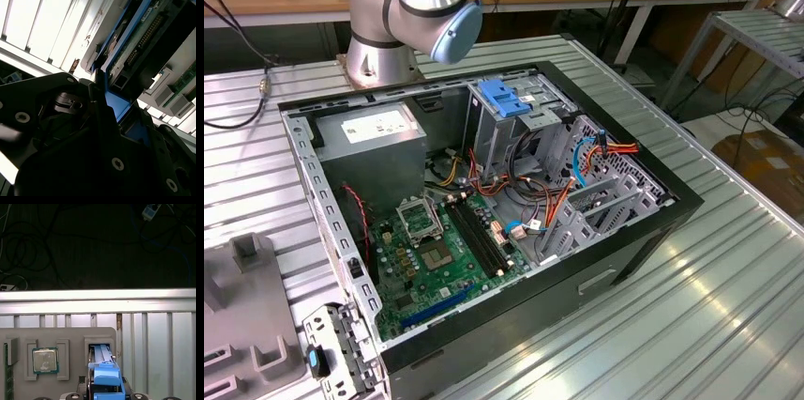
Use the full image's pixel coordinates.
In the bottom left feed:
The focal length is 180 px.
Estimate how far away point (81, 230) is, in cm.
111.7
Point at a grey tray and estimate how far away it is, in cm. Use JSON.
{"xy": [71, 339], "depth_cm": 26.9}
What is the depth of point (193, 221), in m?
1.134
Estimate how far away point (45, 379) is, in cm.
26.9
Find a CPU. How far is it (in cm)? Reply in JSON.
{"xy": [45, 361], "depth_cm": 25.8}
